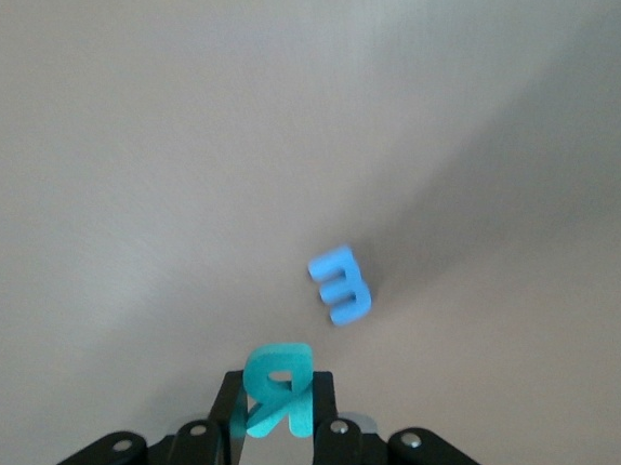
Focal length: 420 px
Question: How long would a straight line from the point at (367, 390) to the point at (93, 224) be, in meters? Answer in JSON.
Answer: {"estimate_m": 0.180}

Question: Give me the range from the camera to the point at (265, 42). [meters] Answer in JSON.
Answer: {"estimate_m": 0.207}

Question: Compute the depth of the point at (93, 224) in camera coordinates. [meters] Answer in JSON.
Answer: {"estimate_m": 0.227}

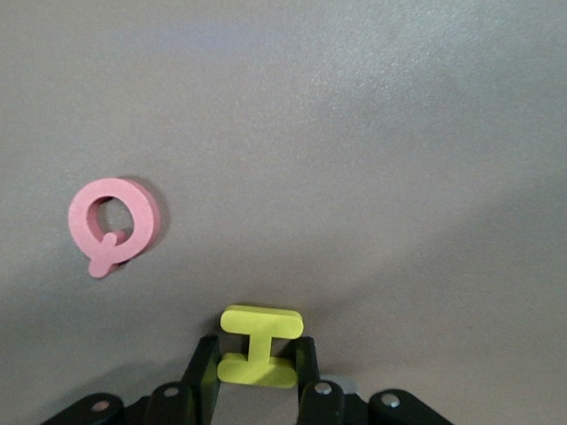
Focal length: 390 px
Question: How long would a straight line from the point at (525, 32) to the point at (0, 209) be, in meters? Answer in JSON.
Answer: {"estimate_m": 0.216}

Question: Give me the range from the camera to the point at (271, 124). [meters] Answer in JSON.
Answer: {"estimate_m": 0.149}

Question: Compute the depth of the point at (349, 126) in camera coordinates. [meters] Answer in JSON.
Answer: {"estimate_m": 0.148}

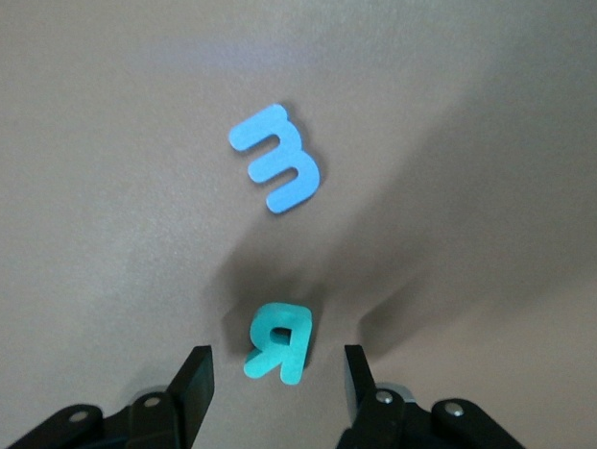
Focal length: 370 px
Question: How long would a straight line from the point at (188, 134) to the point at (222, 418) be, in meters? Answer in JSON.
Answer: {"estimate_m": 0.136}

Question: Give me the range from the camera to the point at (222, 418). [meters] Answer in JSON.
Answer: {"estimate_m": 0.182}

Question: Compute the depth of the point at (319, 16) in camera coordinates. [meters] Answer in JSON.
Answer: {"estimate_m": 0.137}

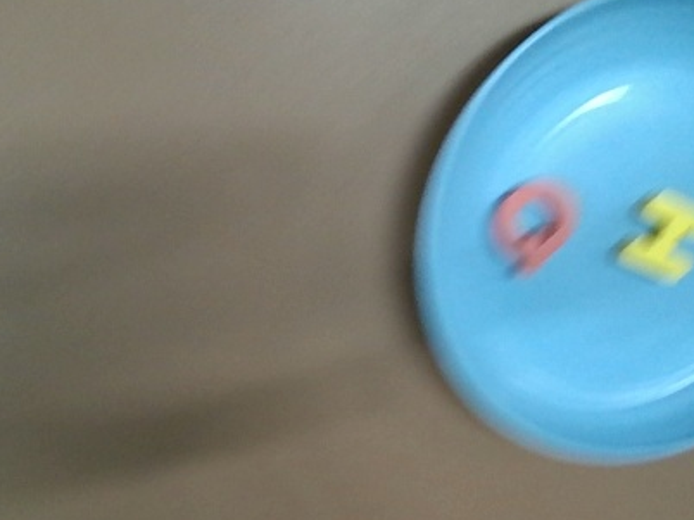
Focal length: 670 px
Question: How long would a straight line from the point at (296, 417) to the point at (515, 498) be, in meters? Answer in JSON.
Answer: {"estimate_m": 0.118}

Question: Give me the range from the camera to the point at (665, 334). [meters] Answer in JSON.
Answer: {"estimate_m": 0.302}

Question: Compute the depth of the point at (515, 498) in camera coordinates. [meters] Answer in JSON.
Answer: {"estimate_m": 0.322}

